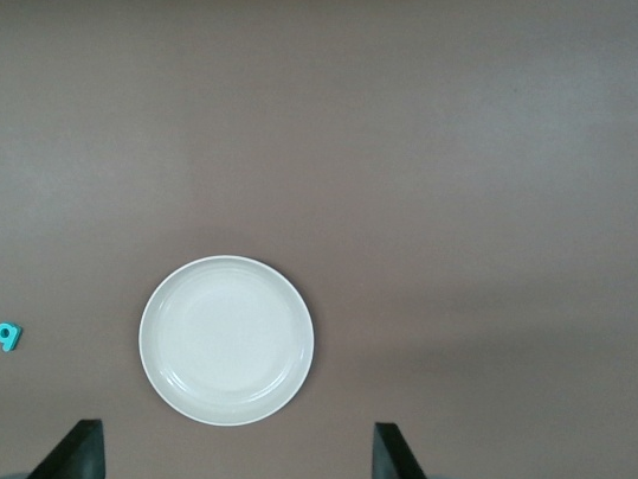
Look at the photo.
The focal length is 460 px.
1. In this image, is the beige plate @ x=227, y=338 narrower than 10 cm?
No
